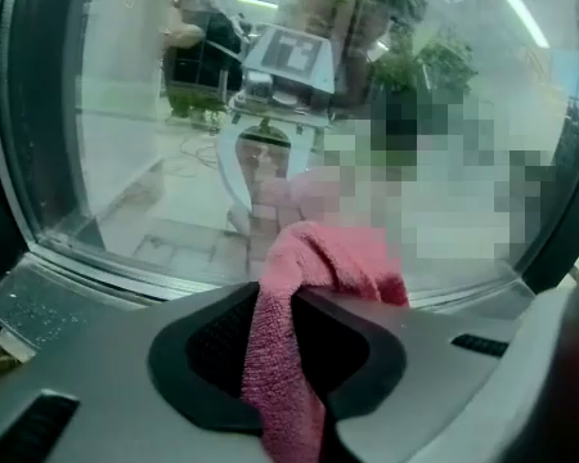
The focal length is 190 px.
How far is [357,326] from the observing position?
0.228 ft

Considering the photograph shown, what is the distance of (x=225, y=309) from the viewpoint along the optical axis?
0.080 meters

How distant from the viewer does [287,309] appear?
10.4 cm

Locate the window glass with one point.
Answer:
(178,108)

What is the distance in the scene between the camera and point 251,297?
0.099 metres
